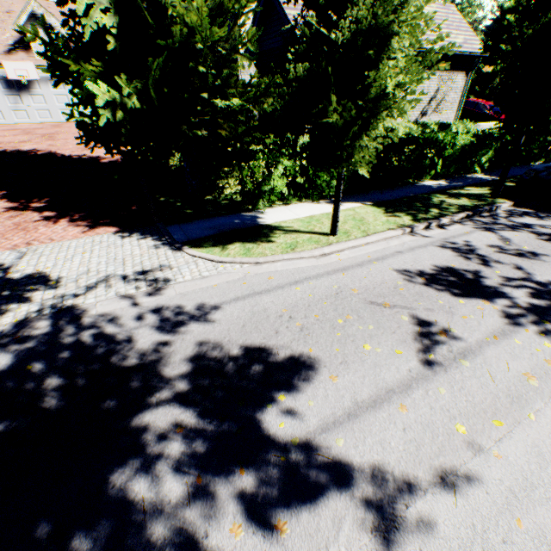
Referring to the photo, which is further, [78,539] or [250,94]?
[250,94]

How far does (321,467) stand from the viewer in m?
2.81

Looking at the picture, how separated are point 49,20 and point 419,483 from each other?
3032 centimetres

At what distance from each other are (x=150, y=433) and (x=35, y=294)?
13.2 ft

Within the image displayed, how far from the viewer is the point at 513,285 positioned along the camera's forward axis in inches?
217

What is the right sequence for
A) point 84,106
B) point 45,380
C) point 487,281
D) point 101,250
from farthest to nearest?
1. point 84,106
2. point 101,250
3. point 487,281
4. point 45,380

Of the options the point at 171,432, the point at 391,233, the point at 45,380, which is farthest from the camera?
the point at 391,233

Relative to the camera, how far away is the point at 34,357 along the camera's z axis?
3.98 metres

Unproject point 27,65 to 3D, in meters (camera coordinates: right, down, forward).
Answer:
(-17.00, -14.41, 18.86)

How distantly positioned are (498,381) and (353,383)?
6.35 feet

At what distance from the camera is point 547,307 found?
4.92m

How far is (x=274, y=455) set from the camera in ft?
9.54

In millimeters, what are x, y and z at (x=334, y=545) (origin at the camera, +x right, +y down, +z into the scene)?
(498, 2279, 2326)

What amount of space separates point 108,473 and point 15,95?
28.1 m

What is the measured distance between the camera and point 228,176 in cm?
1091

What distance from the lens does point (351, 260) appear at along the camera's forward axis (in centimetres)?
639

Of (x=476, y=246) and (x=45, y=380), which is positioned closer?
(x=45, y=380)

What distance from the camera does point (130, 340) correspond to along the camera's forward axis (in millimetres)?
4266

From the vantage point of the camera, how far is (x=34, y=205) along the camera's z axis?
28.6ft

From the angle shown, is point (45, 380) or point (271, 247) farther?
point (271, 247)

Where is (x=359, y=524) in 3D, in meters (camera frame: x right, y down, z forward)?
(0.74, 2.21, 2.44)

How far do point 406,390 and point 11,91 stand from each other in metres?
29.7

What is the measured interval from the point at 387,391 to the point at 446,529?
1.35 m
